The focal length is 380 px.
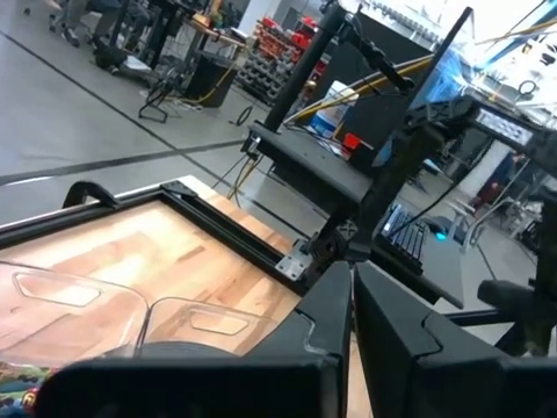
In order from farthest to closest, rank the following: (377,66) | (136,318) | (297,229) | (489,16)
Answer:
(489,16) > (297,229) > (377,66) > (136,318)

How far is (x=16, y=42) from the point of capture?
352.9cm

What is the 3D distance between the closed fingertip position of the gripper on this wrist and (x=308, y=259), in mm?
733

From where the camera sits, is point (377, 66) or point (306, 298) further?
point (377, 66)

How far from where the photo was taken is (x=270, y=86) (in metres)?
5.07

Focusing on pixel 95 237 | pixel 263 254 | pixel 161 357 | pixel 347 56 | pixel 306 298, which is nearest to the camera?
pixel 306 298

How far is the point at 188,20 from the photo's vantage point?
3931 mm

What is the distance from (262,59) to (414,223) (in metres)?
4.28

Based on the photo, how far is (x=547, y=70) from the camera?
12.907 feet

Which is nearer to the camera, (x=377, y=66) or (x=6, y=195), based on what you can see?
(x=377, y=66)

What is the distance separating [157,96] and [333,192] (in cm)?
316.7

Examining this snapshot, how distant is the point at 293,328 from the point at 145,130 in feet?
11.26

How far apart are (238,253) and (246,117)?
14.232ft

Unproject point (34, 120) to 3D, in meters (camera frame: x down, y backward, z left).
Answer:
(-0.573, -2.590, 1.568)

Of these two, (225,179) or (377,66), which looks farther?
(225,179)

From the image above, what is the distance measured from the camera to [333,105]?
132.5 cm

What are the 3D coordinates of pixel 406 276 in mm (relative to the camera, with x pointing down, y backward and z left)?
(182, -973, -344)

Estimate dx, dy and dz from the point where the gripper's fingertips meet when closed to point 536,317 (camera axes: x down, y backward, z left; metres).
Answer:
(0.107, -0.299, -0.280)

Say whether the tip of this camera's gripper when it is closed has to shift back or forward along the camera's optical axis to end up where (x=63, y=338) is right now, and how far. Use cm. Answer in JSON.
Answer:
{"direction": "forward", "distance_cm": 34.4}

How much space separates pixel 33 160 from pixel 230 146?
6.382 feet

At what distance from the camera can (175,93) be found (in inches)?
162.68

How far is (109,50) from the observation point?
3.84 meters

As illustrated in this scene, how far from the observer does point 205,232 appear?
0.78 m

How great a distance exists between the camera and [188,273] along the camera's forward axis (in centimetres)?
64.9

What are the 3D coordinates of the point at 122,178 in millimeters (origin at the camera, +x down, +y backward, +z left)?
(-193, -2482, 976)

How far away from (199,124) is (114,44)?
1.12 metres

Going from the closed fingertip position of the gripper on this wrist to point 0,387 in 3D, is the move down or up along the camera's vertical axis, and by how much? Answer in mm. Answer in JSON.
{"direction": "down", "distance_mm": 138}
